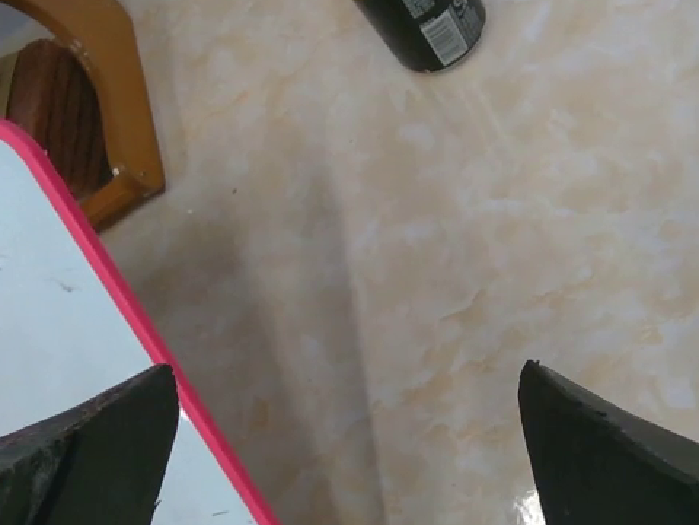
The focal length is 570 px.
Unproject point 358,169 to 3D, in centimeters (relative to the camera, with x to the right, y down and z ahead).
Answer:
(0.6, -5.5, 34.5)

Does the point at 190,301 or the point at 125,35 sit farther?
the point at 125,35

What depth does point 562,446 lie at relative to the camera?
0.113 meters

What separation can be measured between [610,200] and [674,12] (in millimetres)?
99

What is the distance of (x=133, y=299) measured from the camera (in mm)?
213

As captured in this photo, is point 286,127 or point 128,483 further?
point 286,127

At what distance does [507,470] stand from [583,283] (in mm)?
96

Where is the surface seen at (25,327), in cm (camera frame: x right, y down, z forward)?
(-12.9, 2.6, 22.8)

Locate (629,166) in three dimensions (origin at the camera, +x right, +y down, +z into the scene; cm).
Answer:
(13.5, -4.6, 27.3)

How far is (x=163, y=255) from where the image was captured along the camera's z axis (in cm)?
40.6

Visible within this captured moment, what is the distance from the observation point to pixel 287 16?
405 millimetres

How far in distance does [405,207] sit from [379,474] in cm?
14.6

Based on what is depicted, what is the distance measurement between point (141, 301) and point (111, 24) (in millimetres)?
222

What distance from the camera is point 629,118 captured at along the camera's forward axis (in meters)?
0.279

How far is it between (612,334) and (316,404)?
0.160 metres

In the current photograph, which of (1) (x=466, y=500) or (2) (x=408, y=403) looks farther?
(2) (x=408, y=403)

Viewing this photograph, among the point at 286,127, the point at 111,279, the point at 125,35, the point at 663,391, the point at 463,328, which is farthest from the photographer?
the point at 125,35

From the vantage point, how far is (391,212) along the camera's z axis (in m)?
0.327

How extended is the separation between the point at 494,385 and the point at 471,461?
3.9cm

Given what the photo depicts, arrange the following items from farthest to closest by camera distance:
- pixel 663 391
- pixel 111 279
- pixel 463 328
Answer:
pixel 463 328 > pixel 663 391 > pixel 111 279

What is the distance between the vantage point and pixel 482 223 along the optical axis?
0.985 feet

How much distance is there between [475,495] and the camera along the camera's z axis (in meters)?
0.267

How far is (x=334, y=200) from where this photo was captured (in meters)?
0.348
